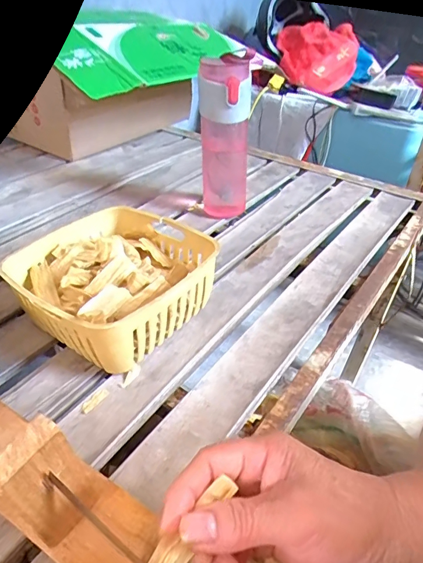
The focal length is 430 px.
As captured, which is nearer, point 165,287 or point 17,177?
point 165,287

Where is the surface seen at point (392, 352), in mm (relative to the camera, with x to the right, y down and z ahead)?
(427, 167, 1018)

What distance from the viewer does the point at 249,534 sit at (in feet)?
0.685

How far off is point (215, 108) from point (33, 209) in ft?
1.044

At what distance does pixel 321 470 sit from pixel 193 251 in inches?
12.39

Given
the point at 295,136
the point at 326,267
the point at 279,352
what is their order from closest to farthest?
the point at 279,352 → the point at 326,267 → the point at 295,136

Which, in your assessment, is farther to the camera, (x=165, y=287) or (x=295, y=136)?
(x=295, y=136)

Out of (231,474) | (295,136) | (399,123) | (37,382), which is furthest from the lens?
(295,136)

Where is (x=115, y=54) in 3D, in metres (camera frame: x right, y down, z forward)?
(-0.161, -0.383, 0.726)

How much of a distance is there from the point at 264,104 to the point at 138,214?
2.881ft

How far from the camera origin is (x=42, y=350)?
0.461 meters

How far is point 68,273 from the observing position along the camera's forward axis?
1.509ft

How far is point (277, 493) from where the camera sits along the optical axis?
219 mm

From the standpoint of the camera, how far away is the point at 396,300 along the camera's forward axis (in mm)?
1140

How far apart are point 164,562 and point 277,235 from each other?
0.489 m

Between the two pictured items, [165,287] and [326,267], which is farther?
[326,267]

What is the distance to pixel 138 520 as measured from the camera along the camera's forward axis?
30.6 cm

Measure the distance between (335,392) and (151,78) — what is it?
1.977 feet

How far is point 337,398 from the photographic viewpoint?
729mm

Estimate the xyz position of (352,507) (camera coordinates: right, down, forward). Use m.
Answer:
(0.070, 0.113, 0.215)

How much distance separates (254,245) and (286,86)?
80.0cm

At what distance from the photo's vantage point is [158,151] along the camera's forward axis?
0.875m

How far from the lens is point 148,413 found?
1.339 ft
